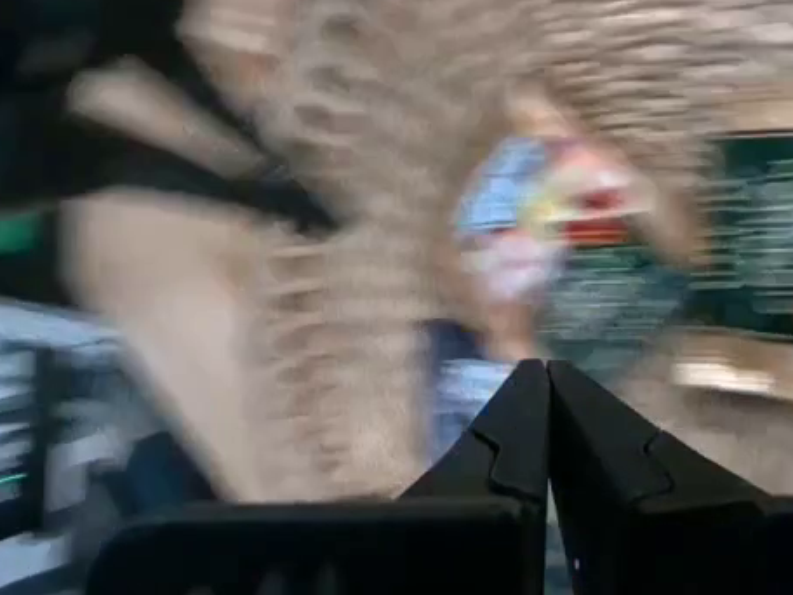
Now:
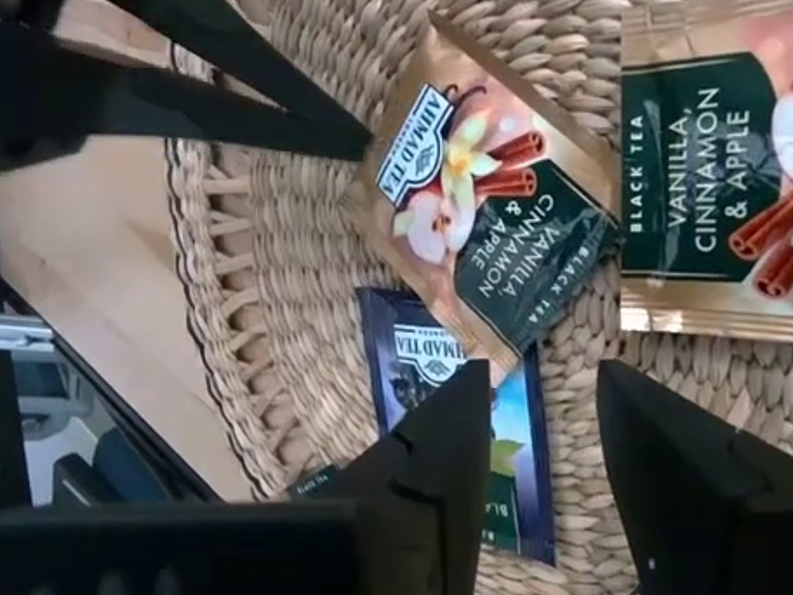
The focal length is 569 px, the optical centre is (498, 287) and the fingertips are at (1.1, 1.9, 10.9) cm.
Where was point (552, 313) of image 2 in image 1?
[620, 362]
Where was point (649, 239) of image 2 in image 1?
[728, 296]
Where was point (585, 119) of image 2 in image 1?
[672, 177]
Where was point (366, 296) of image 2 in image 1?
[436, 328]
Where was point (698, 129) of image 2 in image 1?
[788, 197]
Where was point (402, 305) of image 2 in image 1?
[467, 341]
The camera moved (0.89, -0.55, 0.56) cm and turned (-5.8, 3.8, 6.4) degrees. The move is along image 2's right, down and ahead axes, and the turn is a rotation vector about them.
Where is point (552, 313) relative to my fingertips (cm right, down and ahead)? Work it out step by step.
In image 1: (620, 362)
Lens distortion: small
Without the rotation = (620, 362) rotated by (5.8, -3.8, -6.4) degrees = (585, 292)
Disparity in x = 585 - 552 = 33 px
Pixels from centre = 585 - 498 = 87 px
Depth = (focal length × move right - pixels from centre × move ahead) / disparity = (569 × 0.89 - 87 × 0.56) / 33 = (506.41 - 48.72) / 33 = 457.69 / 33 = 13.9 cm
Right of the camera = (x - centre x) × depth / focal length = (552 - 498) × 13.9 / 569 = 1.3 cm
Down from the camera = (y - centre y) × depth / focal length = (313 - 287) × 13.9 / 569 = 0.6 cm
Offset = (right, down, depth) - fingertips = (1.3, 0.6, 13.9) - (1.1, 1.9, 10.9) = (0.2, -1.3, 3.0) cm
If I closed now, would that point be between the fingertips? no
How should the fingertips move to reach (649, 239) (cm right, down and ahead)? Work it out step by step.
In image 1: (728, 296)
Lens distortion: small
Without the rotation = (728, 296) rotated by (5.8, -3.8, -6.4) degrees = (683, 216)
Disparity in x = 683 - 649 = 34 px
Pixels from centre = 683 - 498 = 185 px
Depth = (focal length × move right - pixels from centre × move ahead) / disparity = (569 × 0.89 - 185 × 0.56) / 34 = (506.41 - 103.6) / 34 = 402.81 / 34 = 11.8 cm
Right of the camera = (x - centre x) × depth / focal length = (649 - 498) × 11.8 / 569 = 3.1 cm
Down from the camera = (y - centre y) × depth / focal length = (239 - 287) × 11.8 / 569 = -1.0 cm
Offset = (right, down, depth) - fingertips = (3.1, -1.0, 11.8) - (1.1, 1.9, 10.9) = (2.0, -2.9, 0.9) cm
If I closed now, would that point be between the fingertips? no
